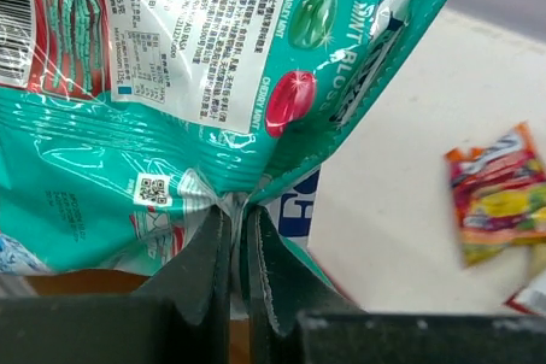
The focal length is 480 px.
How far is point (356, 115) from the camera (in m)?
0.134
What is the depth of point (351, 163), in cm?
64.3
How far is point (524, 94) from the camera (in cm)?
62.0
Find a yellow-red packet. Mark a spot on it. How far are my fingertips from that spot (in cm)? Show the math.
Where the fingertips would meet: at (240, 215), depth ≈ 14.9 cm
Yellow-red packet: at (509, 204), depth ≈ 53.6 cm
Ahead = object depth - fingertip depth = 53.6 - 14.9 = 38.7 cm
Right of the fingertips ≈ 30.2 cm
Down from the fingertips ≈ 3.5 cm
Straight-line distance = √(ahead² + right² + down²) = √(38.7² + 30.2² + 3.5²) = 49.2 cm
